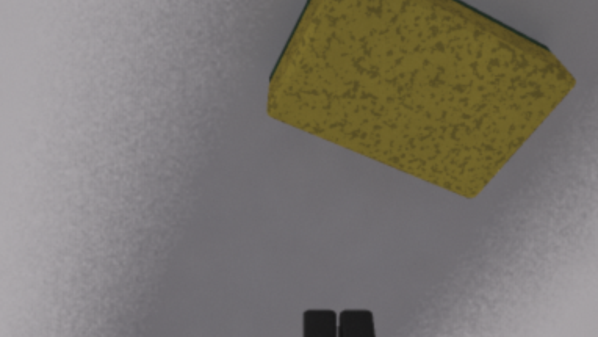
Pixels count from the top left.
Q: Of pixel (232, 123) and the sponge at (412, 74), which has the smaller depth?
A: The sponge at (412, 74) is nearer.
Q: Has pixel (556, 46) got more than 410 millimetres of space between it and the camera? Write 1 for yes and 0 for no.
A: 0
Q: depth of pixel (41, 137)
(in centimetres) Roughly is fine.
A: The camera is 23 centimetres from pixel (41, 137).
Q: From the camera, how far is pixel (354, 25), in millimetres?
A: About 171 millimetres from the camera.
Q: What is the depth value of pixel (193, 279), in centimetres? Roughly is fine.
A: It's 29 centimetres away.
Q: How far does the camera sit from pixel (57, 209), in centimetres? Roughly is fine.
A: Maybe 26 centimetres.
